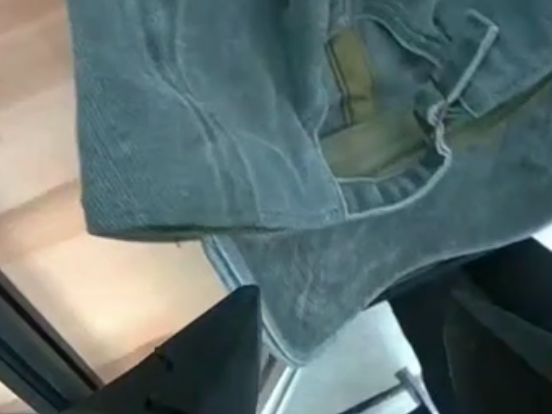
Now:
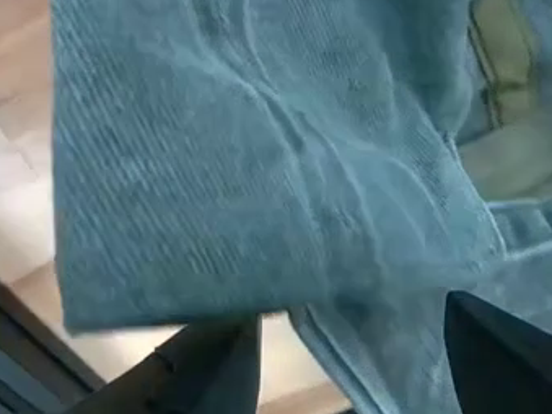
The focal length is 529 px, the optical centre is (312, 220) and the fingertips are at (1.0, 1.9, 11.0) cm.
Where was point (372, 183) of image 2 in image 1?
[256, 160]
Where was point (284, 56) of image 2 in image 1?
[201, 74]
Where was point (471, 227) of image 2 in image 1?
[322, 192]
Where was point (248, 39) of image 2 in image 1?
[179, 64]
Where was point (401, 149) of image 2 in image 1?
[277, 139]
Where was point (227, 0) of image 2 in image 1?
[166, 37]
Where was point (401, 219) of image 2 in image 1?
[274, 184]
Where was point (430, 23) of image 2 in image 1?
[299, 58]
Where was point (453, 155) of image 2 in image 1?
[314, 145]
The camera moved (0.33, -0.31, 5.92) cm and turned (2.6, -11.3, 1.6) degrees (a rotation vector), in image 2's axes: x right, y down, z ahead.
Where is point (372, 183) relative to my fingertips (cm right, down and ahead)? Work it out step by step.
Same point in image 1: (256, 160)
Lens distortion: small, but the shift is too small to rely on once the turn is undone
Depth by eye ≈ 10.7 cm
Right of the camera = (x - centre x) × depth / focal length = (372 - 312) × 10.7 / 529 = 1.2 cm
Down from the camera = (y - centre y) × depth / focal length = (183 - 220) × 10.7 / 529 = -0.7 cm
Offset = (right, down, depth) - fingertips = (1.2, -0.7, 10.7) - (1.0, 1.9, 11.0) = (0.2, -2.6, -0.3) cm
Between the fingers? no
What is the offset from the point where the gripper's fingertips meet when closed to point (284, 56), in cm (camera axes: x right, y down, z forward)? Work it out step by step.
Same point in image 1: (201, 74)
Lens distortion: small
With the camera's turn undone = (201, 74) rotated by (-2.6, 11.3, -1.6) degrees = (304, 104)
Disparity in y = 104 - 56 = 48 px
Pixels from centre = 104 - 220 = -116 px
Depth = (focal length × move down - pixels from centre × move ahead) / disparity = (529 × (-0.31) - (-116) × 5.92) / 48 = (-163.99 - (-686.72)) / 48 = 522.73 / 48 = 10.9 cm
Right of the camera = (x - centre x) × depth / focal length = (284 - 312) × 10.9 / 529 = -0.6 cm
Down from the camera = (y - centre y) × depth / focal length = (56 - 220) × 10.9 / 529 = -3.4 cm
Offset = (right, down, depth) - fingertips = (-0.6, -3.4, 10.9) - (1.0, 1.9, 11.0) = (-1.6, -5.3, -0.1) cm
Between the fingers? no
